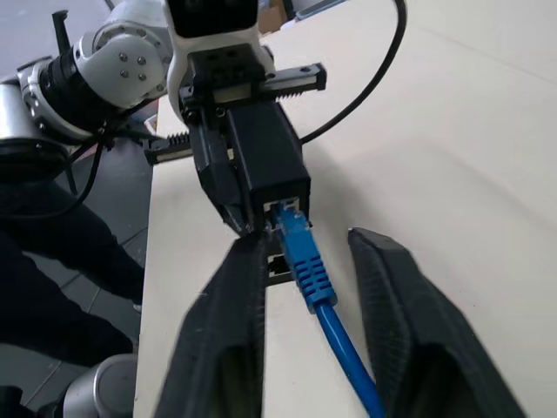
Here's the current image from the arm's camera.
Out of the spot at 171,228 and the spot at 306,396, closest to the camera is the spot at 306,396.
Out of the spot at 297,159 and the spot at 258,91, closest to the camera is the spot at 297,159.
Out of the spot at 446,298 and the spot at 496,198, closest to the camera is the spot at 446,298.
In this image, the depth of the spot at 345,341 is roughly 0.086m.
